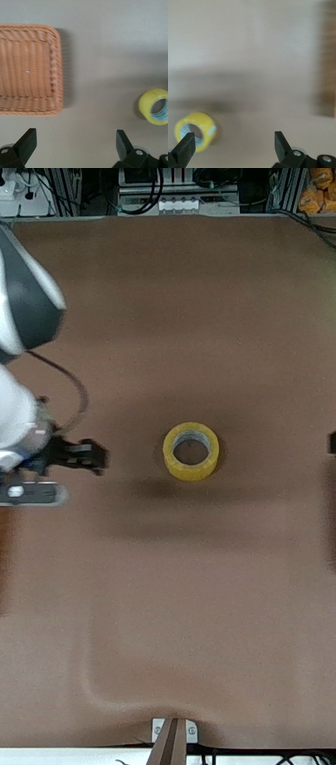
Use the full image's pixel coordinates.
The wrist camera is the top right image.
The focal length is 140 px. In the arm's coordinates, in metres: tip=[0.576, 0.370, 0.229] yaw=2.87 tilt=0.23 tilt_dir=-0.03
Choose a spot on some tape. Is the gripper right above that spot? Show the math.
Tape: at (206, 125)
Where the gripper would land: (257, 92)
Error right in the image: about -0.126 m
Error up in the image: about -0.080 m
Image right, in the arm's axes = (cos(yaw), sin(yaw)) = (cos(2.87), sin(2.87)) = (-0.963, 0.268)
Image up, in the arm's axes = (-sin(yaw), cos(yaw)) = (-0.268, -0.963)
Move = error right * image right + error up * image up = -0.126 * (-0.963, 0.268) + (-0.080) * (-0.268, -0.963) = (0.143, 0.043) m
Goal = tip + move = (0.576, 0.370) + (0.143, 0.043) = (0.719, 0.413) m
Distance to move = sqrt(0.143^2 + 0.043^2) = 0.149 m
Lined up (within 0.02 m)? 0.149 >= 0.02, so no
